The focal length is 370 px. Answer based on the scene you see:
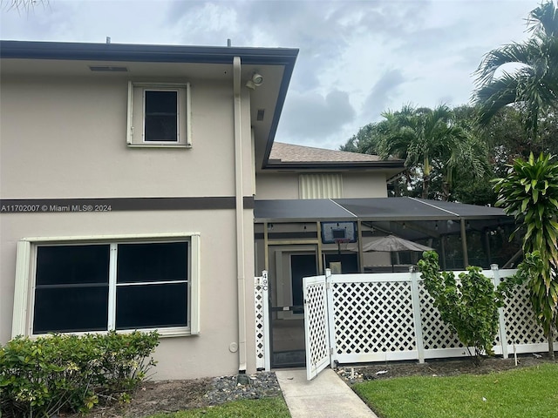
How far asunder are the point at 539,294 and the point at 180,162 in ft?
23.2

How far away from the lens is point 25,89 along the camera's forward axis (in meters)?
6.79

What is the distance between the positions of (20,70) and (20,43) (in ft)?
2.17

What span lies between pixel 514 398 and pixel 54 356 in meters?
5.99

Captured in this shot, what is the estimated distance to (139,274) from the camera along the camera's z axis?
656 centimetres

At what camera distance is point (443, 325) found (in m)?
7.00

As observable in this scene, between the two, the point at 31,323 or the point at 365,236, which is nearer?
the point at 31,323

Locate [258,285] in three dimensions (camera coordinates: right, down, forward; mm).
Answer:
(-377, 1403, 6816)

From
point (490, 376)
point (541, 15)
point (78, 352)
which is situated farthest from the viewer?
point (541, 15)

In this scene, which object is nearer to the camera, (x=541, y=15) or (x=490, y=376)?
(x=490, y=376)

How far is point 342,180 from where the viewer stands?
13.2 m

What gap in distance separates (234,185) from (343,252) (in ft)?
22.2

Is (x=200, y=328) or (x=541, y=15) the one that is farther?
(x=541, y=15)

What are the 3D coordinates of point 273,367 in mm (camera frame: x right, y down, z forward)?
(-103, 2884, 6715)

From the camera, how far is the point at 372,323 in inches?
279

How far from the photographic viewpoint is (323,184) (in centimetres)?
1313

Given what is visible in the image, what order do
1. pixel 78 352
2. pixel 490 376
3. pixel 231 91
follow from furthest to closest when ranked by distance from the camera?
pixel 231 91, pixel 490 376, pixel 78 352

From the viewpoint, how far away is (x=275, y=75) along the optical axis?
7062mm

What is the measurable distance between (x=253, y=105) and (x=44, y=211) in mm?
4588

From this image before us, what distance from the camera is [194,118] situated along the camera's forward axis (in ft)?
22.9

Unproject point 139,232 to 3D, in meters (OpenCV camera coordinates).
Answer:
(-2.48, 0.43, 6.60)

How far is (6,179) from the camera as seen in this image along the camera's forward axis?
653cm

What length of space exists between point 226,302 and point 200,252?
1.00 meters
